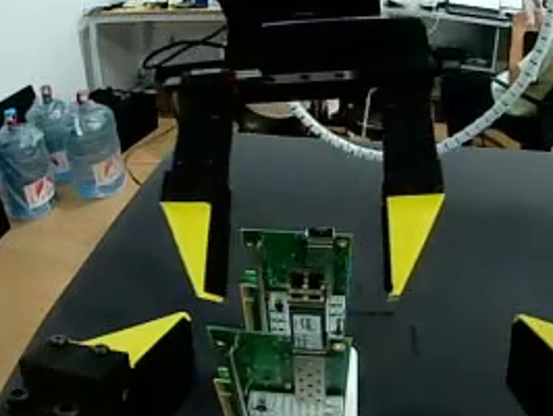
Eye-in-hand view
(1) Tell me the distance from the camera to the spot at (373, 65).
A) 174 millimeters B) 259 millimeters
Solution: A) 174 millimeters
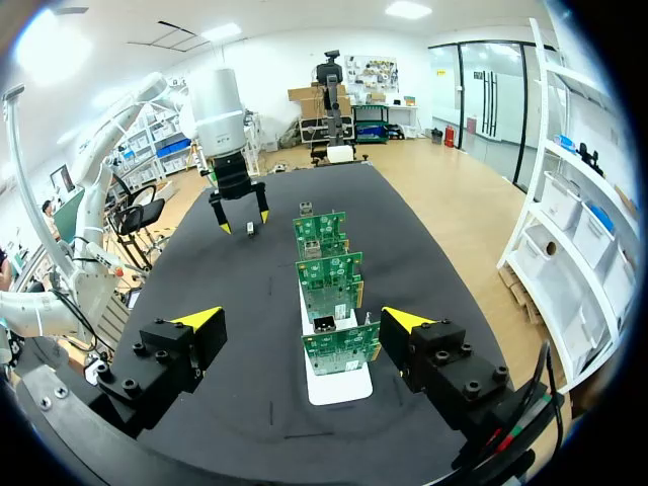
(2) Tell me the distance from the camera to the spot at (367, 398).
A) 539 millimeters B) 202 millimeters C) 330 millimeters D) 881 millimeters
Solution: B) 202 millimeters
